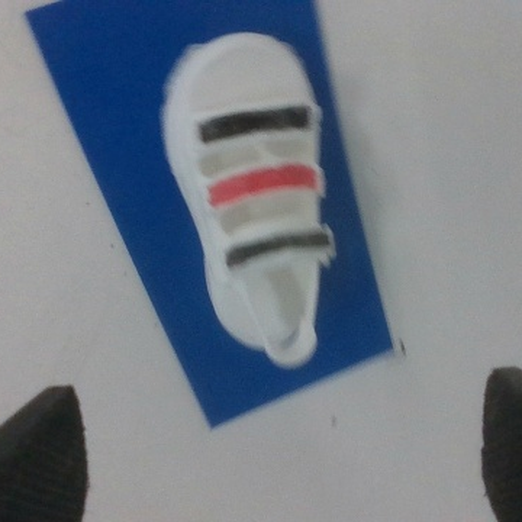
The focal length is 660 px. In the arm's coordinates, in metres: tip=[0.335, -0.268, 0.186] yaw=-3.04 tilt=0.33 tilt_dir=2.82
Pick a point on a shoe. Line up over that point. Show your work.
Shoe: at (253, 203)
Going straight down, the gripper lands at: (155, 156)
Offset right in the picture ≈ 0.026 m
Offset up in the picture ≈ -0.004 m
Picture right, in the arm's axes = (cos(yaw), sin(yaw)) = (cos(-3.04), sin(-3.04)) = (-0.995, -0.101)
Picture up, in the arm's axes = (-sin(yaw), cos(yaw)) = (0.101, -0.995)
Move = offset right × picture right + offset up × picture up = 0.026 × (-0.995, -0.101) + (-0.004) × (0.101, -0.995) = (-0.026, 0.001) m
Goal = tip + move = (0.335, -0.268) + (-0.026, 0.001) = (0.309, -0.267) m
Length of the move = √((-0.026)² + 0.001²) = 0.026 m
Lined up to begin with (within 0.02 m)? 0.026 ≥ 0.02, so no
